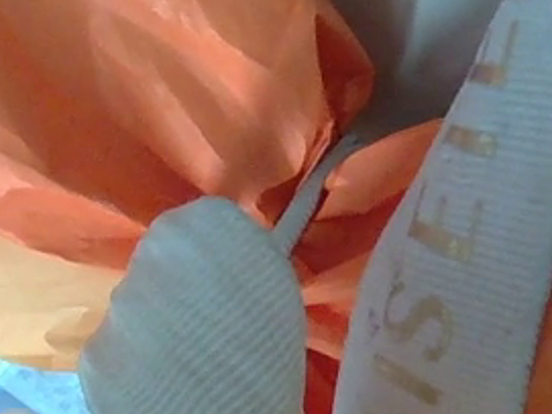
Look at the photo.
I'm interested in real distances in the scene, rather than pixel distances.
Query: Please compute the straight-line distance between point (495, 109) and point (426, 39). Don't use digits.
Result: Four centimetres.
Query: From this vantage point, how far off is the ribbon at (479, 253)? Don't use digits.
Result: Nine centimetres.
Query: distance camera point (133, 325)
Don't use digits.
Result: Eight centimetres.
